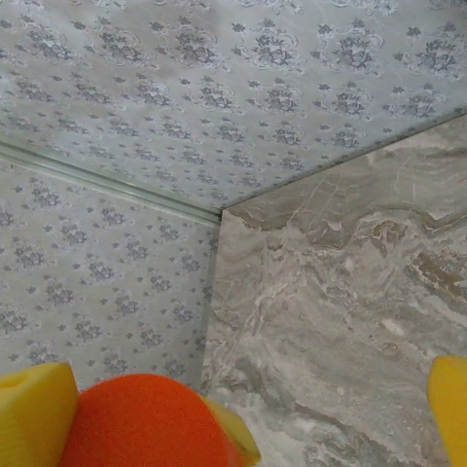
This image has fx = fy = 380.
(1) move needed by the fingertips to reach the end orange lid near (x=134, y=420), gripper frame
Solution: left: 3cm, down: 1cm, back: 0cm
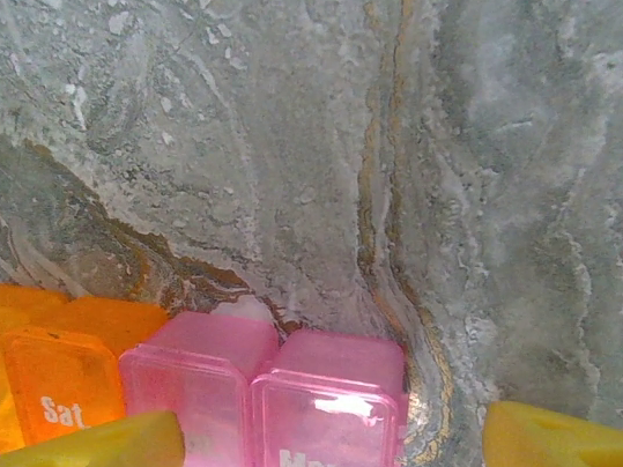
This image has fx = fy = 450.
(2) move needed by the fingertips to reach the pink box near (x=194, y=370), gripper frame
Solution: left: 3cm, up: 1cm, back: 0cm
